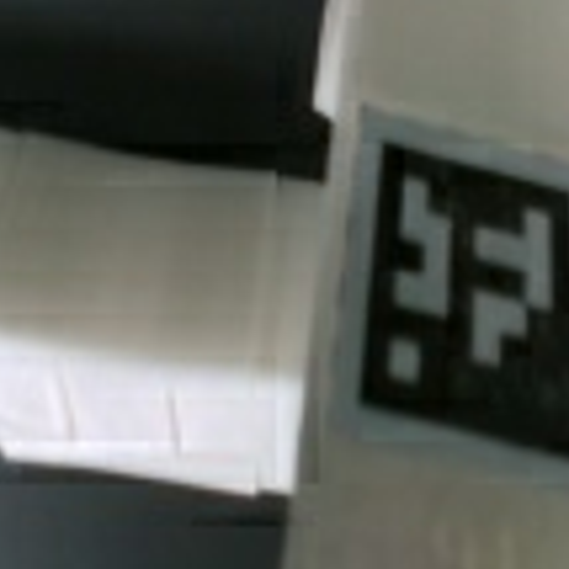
As for point (98, 449) and point (412, 412), the farther away is point (98, 449).
The camera's distance to point (353, 130) comes out to 0.09 meters.
Point (279, 358) has a depth from the camera of 0.16 meters.
Measured from the camera, point (550, 342) is 0.08 meters away.
Seen from the camera, point (220, 566) lies at a depth of 0.24 meters.
A string stretched from point (412, 412) to point (220, 566) would measure 0.17 meters.
Measured point to point, point (534, 87) and point (279, 358) are 0.08 meters apart.
Straight-line distance, point (98, 449) to point (353, 130): 0.10 meters.
